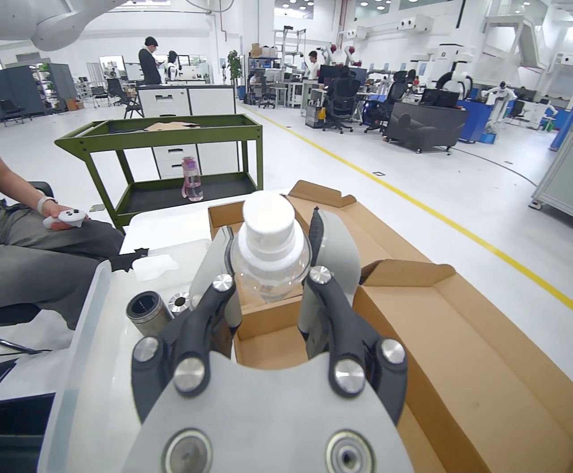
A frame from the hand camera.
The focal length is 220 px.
Prompt: How much farther into the scene does the surface at (406, 50) lie than the green cart near (160, 135)?
A: 421.8cm
B: 651.9cm
Response: A: 421.8cm

Prompt: Please compare the surface at (505, 246) and the surface at (117, 251) and say which is nearer to the camera.
A: the surface at (117, 251)
B: the surface at (505, 246)
Response: A: the surface at (117, 251)

Prompt: Camera distance of the surface at (108, 231)?
A: 70.9cm
B: 31.3cm
C: 47.1cm
Response: A: 70.9cm

Prompt: Find which of the surface at (238, 41) and the surface at (445, 278) lies farther from the camera.
A: the surface at (238, 41)
B: the surface at (445, 278)
Response: A: the surface at (238, 41)

Prompt: What depth does the camera see the surface at (147, 26) at?
A: 1799.6cm
B: 517.9cm
C: 3354.5cm
D: 965.4cm
Response: B: 517.9cm

